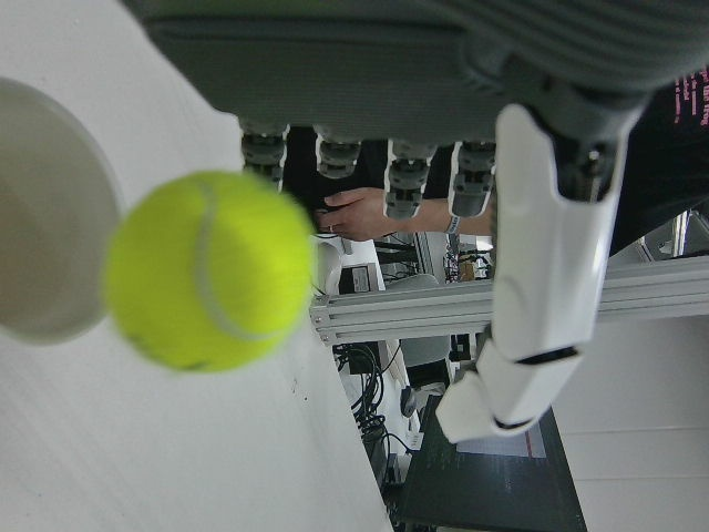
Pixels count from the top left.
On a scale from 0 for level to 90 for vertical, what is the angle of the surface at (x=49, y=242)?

78°

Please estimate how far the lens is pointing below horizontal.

16°

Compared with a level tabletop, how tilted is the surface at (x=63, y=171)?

82°

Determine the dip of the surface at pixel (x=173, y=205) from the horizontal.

78°

